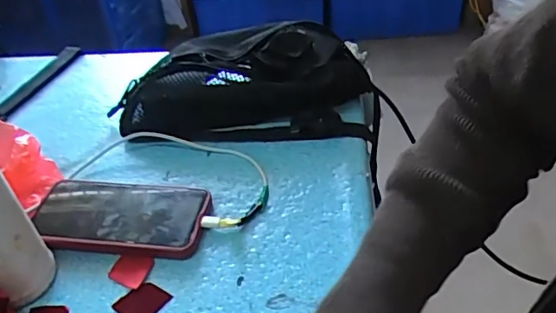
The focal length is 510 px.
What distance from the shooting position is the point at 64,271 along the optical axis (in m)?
0.442

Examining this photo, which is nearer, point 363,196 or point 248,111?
point 363,196

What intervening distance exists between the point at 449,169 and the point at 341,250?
120 mm

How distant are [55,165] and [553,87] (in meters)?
0.467

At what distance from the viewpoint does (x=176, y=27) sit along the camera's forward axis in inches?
90.49

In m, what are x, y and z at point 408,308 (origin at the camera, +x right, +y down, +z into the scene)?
(0.086, 0.100, 0.335)

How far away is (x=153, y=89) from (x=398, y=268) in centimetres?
33.7

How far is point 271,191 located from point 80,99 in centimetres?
30.4

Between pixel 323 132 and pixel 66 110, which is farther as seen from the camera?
pixel 66 110

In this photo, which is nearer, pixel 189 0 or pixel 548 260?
pixel 548 260

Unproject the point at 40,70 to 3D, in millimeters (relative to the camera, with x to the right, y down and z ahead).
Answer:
(-325, -118, 700)

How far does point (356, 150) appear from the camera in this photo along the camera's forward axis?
52.9cm

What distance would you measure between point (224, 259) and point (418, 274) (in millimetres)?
170

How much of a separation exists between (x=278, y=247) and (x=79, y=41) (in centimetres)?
181.1

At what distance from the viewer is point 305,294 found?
0.404 meters

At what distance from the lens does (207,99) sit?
55.8 cm

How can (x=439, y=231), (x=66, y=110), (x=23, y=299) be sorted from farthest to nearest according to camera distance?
1. (x=66, y=110)
2. (x=23, y=299)
3. (x=439, y=231)

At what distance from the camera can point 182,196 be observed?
18.97 inches

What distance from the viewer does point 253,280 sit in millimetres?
418

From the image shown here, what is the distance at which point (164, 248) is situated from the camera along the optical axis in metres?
0.436

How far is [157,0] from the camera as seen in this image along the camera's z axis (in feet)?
6.965

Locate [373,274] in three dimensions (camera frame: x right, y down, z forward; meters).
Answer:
(0.062, 0.077, 0.333)

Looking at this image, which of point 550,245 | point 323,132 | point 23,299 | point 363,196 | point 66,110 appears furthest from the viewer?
point 550,245
